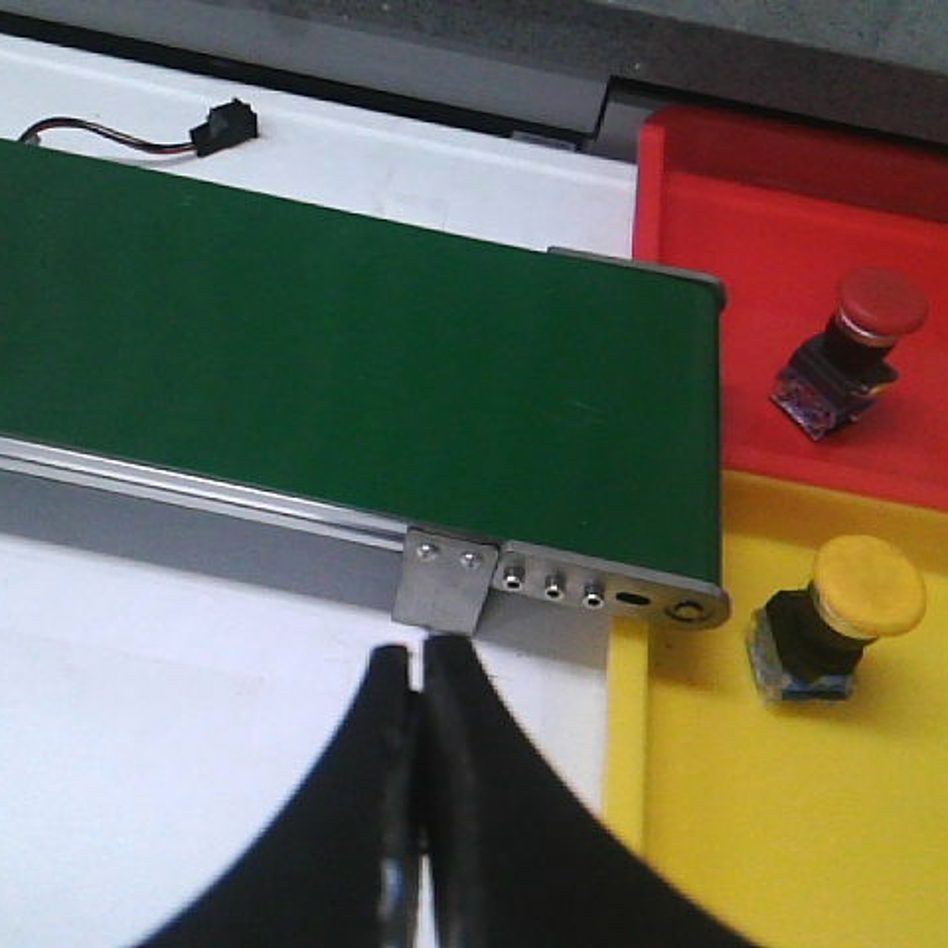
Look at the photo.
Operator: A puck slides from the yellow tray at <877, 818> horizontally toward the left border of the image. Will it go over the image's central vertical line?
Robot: yes
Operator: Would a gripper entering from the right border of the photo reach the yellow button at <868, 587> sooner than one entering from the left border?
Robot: yes
